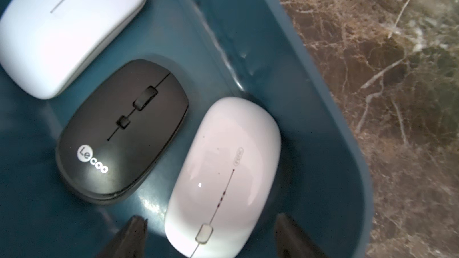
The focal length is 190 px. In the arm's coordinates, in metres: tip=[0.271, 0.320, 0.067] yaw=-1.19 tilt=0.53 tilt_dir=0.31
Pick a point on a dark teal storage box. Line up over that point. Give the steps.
Dark teal storage box: at (210, 27)
Spot straight below the gripper: (207, 207)
Offset right in the picture ~ 0.003 m
Offset up in the picture ~ 0.121 m
Picture right, in the arm's axes = (cos(yaw), sin(yaw)) = (cos(-1.19), sin(-1.19)) = (0.372, -0.928)
Picture up, in the arm's axes = (-sin(yaw), cos(yaw)) = (0.928, 0.372)
Move = offset right * picture right + offset up * picture up = 0.003 * (0.372, -0.928) + 0.121 * (0.928, 0.372) = (0.113, 0.042) m
Target = tip + move = (0.271, 0.320) + (0.113, 0.042) = (0.384, 0.362) m
Distance to move = sqrt(0.113**2 + 0.042**2) = 0.121 m
Lined up before the move (within 0.02 m)? 0.121 >= 0.02, so no
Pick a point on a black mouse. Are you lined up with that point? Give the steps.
Black mouse: at (119, 131)
Spot straight below the gripper: (207, 207)
Offset right in the picture ~ -0.053 m
Offset up in the picture ~ 0.044 m
Picture right, in the arm's axes = (cos(yaw), sin(yaw)) = (cos(-1.19), sin(-1.19)) = (0.372, -0.928)
Picture up, in the arm's axes = (-sin(yaw), cos(yaw)) = (0.928, 0.372)
Move = offset right * picture right + offset up * picture up = -0.053 * (0.372, -0.928) + 0.044 * (0.928, 0.372) = (0.021, 0.066) m
Target = tip + move = (0.271, 0.320) + (0.021, 0.066) = (0.292, 0.386) m
Distance to move = sqrt(0.021**2 + 0.066**2) = 0.069 m
Lined up (within 0.02 m)? 0.069 >= 0.02, so no
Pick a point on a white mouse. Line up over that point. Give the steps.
White mouse: at (79, 0)
Spot straight below the gripper: (207, 207)
Offset right in the picture ~ -0.082 m
Offset up in the picture ~ 0.121 m
Picture right, in the arm's axes = (cos(yaw), sin(yaw)) = (cos(-1.19), sin(-1.19)) = (0.372, -0.928)
Picture up, in the arm's axes = (-sin(yaw), cos(yaw)) = (0.928, 0.372)
Move = offset right * picture right + offset up * picture up = -0.082 * (0.372, -0.928) + 0.121 * (0.928, 0.372) = (0.082, 0.121) m
Target = tip + move = (0.271, 0.320) + (0.082, 0.121) = (0.353, 0.441) m
Distance to move = sqrt(0.082**2 + 0.121**2) = 0.146 m
Lined up before the move (within 0.02 m)? 0.146 >= 0.02, so no
